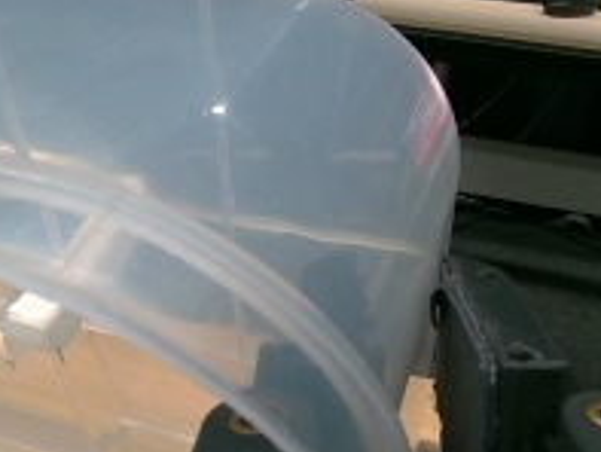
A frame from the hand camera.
| the surface at [492, 239] camera distance (meters) | 1.94 |
| distance camera to the surface at [556, 68] (meters) | 1.01 |
| point-to-point distance the surface at [486, 145]–the surface at [556, 68] (meters) | 0.61 |
| viewer distance to the surface at [486, 145] (meters) | 1.62 |
| proximity winner the surface at [449, 50] vs the surface at [581, 163] | surface at [449, 50] |
| the surface at [468, 206] depth (from camera) (meters) | 2.10 |
| the surface at [449, 50] / the surface at [468, 206] distance (meters) | 1.12 |
